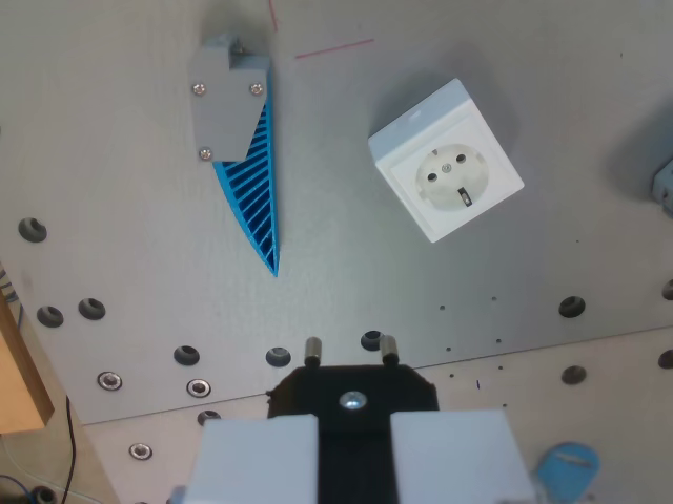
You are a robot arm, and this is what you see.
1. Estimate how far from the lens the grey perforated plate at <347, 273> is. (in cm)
About 42.8 cm.
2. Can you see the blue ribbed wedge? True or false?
True.
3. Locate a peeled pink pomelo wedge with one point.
I can't answer that: there isn't a peeled pink pomelo wedge in the photo.
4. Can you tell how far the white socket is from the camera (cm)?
About 35.8 cm.
